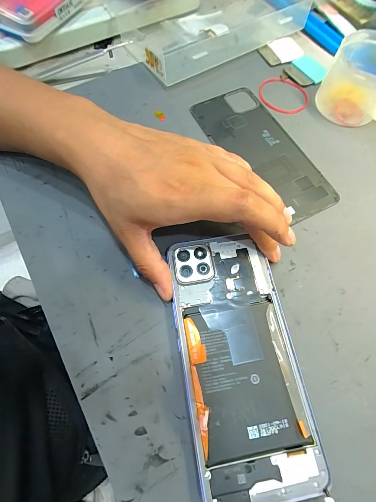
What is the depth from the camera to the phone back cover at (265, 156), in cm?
22.8
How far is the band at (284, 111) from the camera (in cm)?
25.4
